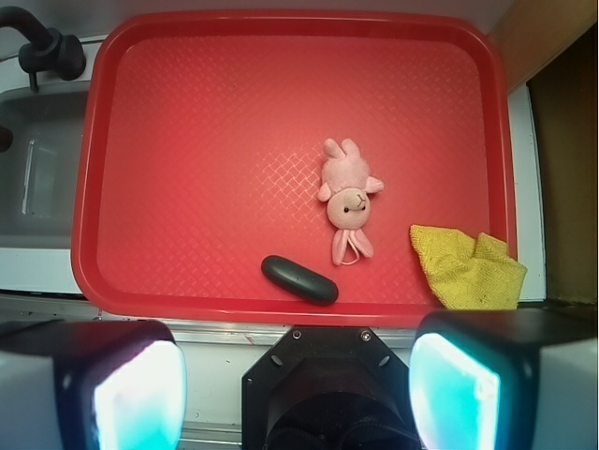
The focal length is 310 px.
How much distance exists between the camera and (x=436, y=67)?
325mm

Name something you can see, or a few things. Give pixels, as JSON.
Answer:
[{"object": "pink plush animal", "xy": [346, 196]}, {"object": "yellow cloth", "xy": [468, 268]}, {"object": "tray", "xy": [188, 300]}]

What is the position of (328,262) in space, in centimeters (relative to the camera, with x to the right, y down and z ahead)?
(4.3, 3.3, 30.5)

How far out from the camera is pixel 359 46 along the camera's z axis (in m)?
0.328

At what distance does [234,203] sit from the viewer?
1.032ft

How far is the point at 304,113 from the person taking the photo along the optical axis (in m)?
0.321

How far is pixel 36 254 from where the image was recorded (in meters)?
0.331

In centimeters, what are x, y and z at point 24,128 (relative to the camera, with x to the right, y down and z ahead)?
(-31.1, -12.0, 34.1)

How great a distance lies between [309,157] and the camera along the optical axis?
1.040 ft

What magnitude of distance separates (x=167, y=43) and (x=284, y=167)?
19.7 cm

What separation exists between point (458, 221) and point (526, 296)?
0.363 ft

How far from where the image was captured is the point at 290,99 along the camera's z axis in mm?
323

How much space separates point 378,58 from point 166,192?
0.880 feet

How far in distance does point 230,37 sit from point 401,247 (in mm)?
292

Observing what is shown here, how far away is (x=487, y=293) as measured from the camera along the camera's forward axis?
281mm
